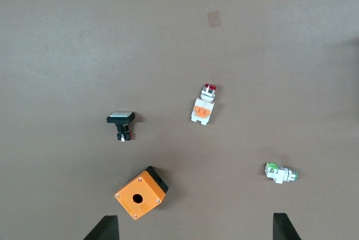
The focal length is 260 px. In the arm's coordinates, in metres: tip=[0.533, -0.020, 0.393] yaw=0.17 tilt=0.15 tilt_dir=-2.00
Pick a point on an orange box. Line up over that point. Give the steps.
Orange box: at (140, 192)
Where the gripper would land: (224, 110)
Offset right in the picture ≈ -0.174 m
Offset up in the picture ≈ -0.157 m
Picture right, in the arm's axes = (cos(yaw), sin(yaw)) = (cos(0.17), sin(0.17)) = (0.986, 0.169)
Picture up, in the arm's axes = (-sin(yaw), cos(yaw)) = (-0.169, 0.986)
Move = offset right × picture right + offset up × picture up = -0.174 × (0.986, 0.169) + (-0.157) × (-0.169, 0.986) = (-0.145, -0.184) m
Target = tip + move = (0.533, -0.020) + (-0.145, -0.184) = (0.388, -0.204) m
Length of the move = √((-0.145)² + (-0.184)²) = 0.234 m
Lined up before moving (within 0.02 m)? 0.234 ≥ 0.02, so no
